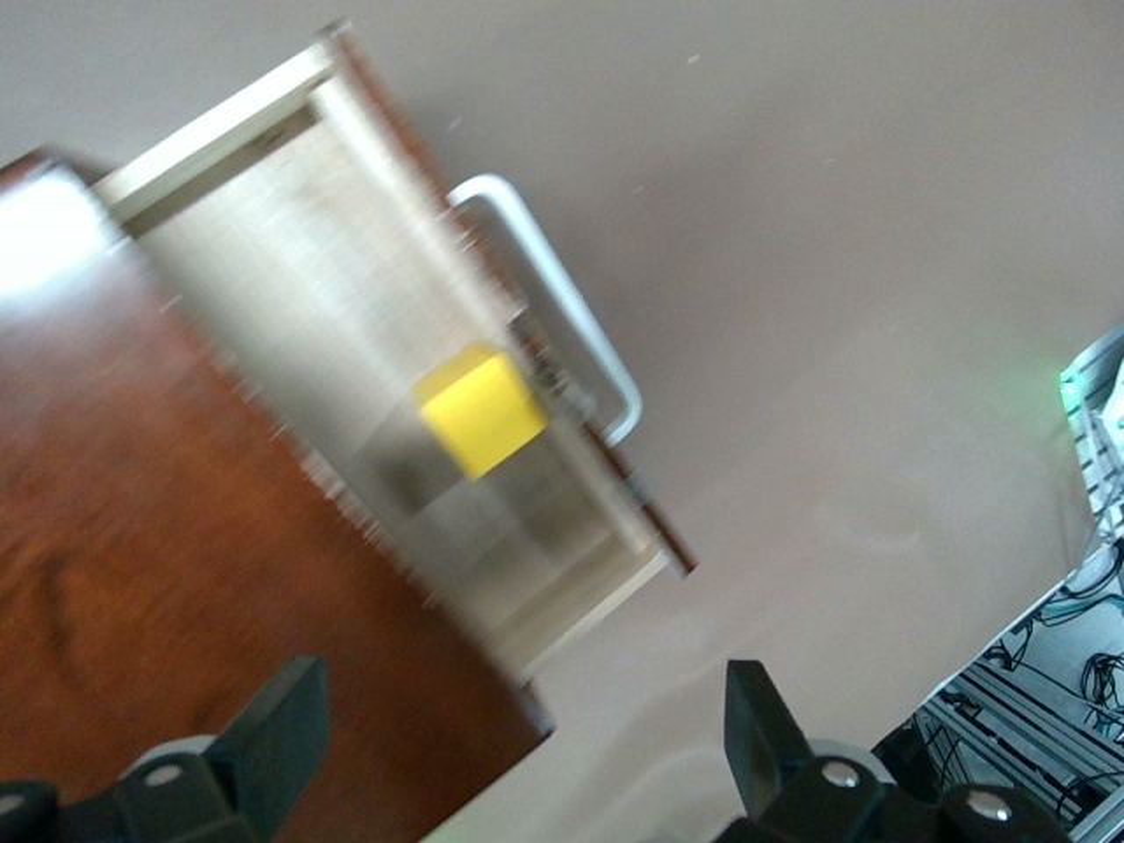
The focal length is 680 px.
What would you say the width of the yellow block near <478, 410> is? Round it.
5 centimeters.
